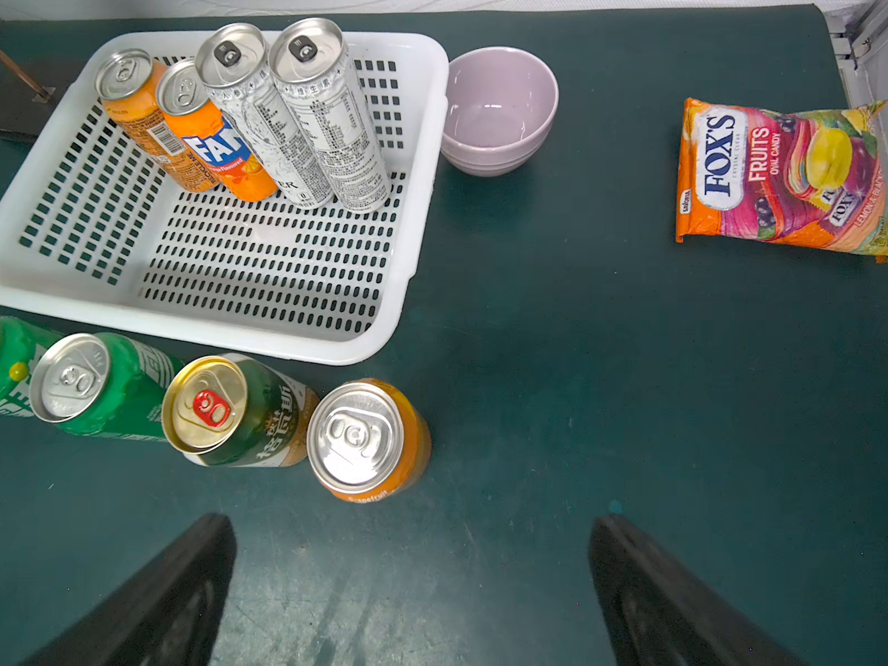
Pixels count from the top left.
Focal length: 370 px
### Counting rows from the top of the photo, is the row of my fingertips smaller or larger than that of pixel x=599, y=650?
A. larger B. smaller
B

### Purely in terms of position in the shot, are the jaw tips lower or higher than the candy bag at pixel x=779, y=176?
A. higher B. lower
B

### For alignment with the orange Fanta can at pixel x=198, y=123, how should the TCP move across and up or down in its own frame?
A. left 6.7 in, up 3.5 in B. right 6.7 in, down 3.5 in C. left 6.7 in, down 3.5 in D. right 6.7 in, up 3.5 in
A

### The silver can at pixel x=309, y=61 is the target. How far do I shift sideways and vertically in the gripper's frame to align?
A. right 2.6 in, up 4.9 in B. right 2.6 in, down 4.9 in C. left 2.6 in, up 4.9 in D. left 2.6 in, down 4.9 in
C

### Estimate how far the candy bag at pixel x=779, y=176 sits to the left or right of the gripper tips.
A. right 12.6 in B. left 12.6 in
A

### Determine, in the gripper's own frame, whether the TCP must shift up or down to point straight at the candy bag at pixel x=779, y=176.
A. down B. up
B

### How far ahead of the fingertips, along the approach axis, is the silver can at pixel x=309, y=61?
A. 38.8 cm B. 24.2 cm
B

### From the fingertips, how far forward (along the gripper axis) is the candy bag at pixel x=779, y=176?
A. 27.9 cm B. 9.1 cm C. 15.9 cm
A

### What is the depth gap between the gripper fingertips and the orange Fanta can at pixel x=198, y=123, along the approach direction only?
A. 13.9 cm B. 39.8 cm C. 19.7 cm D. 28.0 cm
D

